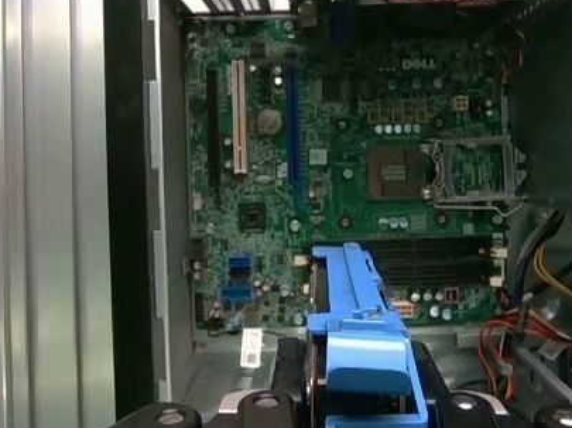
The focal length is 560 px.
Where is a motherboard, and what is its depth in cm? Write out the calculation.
Location: (363, 136)
Edges: (191, 173), (513, 166)
Span in the image = √((513 − 191)² + (173 − 166)²) = 322 px
Real span ≈ 24.4 cm
Distance from the camera = focal length × real span / span in the image = 560 × 24.4 / 322 = 42.4 cm
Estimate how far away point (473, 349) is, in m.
0.441
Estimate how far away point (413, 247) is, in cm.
42.6
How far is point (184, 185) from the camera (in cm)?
42.5
